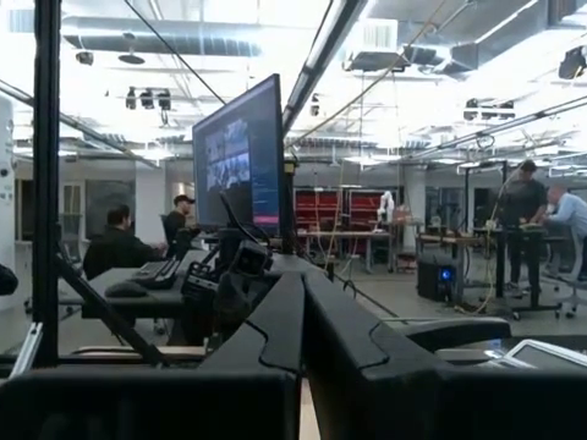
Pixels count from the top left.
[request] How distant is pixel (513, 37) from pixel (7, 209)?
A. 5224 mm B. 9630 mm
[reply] A. 5224 mm
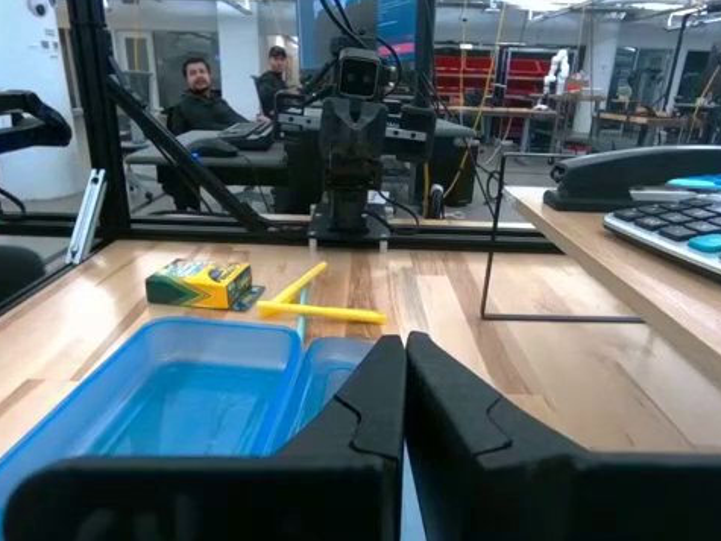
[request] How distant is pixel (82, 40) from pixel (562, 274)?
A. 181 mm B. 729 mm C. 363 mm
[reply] B. 729 mm
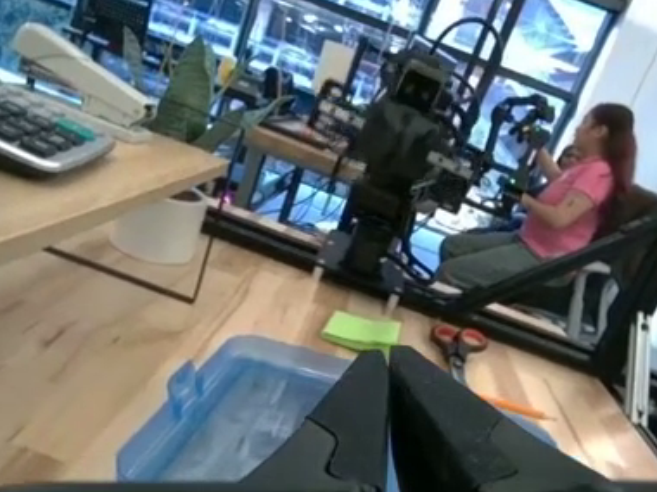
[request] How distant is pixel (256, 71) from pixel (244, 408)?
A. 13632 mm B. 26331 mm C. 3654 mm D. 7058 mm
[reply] C. 3654 mm
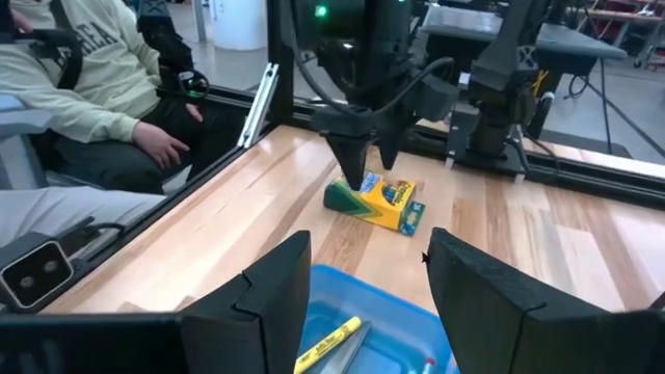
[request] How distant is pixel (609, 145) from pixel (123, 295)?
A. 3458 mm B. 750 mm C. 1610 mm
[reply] A. 3458 mm
